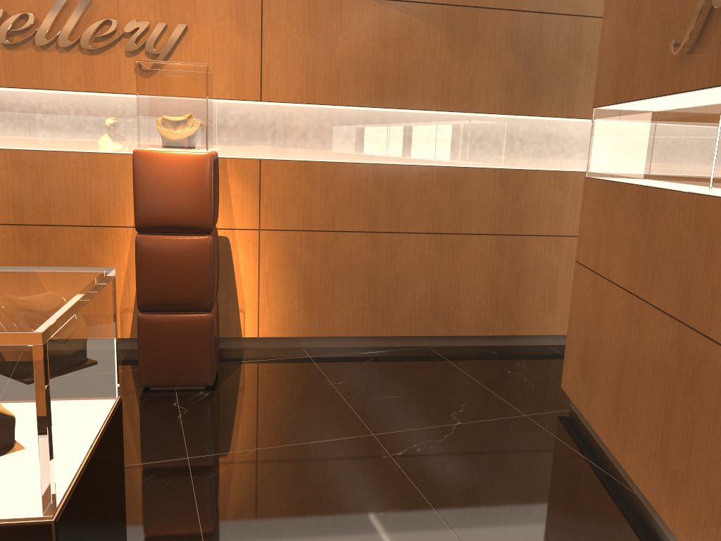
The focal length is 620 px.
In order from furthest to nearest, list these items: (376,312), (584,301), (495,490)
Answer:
1. (376,312)
2. (584,301)
3. (495,490)

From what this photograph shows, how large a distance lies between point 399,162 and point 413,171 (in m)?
0.13

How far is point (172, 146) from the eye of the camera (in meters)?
3.67

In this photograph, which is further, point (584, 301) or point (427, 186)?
point (427, 186)

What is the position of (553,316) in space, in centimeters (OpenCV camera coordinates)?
(159, 38, 514)

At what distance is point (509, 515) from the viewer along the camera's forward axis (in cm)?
277

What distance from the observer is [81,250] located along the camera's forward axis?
444cm

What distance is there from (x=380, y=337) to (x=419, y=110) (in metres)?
1.78

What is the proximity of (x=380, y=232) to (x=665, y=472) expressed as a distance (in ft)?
8.82

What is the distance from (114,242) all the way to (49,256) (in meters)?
0.45

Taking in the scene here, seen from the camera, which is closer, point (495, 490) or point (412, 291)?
point (495, 490)

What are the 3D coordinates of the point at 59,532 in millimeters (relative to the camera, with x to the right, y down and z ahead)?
(-585, 508, 1213)

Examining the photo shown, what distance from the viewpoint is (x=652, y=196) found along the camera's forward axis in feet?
9.31

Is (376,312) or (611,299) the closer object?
(611,299)

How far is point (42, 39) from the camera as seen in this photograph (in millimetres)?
4099

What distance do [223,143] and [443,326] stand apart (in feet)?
7.21

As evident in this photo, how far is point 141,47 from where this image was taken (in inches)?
167

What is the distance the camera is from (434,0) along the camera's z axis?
4.49m

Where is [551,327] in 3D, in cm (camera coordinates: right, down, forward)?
(158, 47, 516)

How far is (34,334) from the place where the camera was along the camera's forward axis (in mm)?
1121

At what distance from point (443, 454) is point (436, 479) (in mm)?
260

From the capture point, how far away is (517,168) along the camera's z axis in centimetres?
484

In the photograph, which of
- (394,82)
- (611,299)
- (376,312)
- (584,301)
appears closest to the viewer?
(611,299)
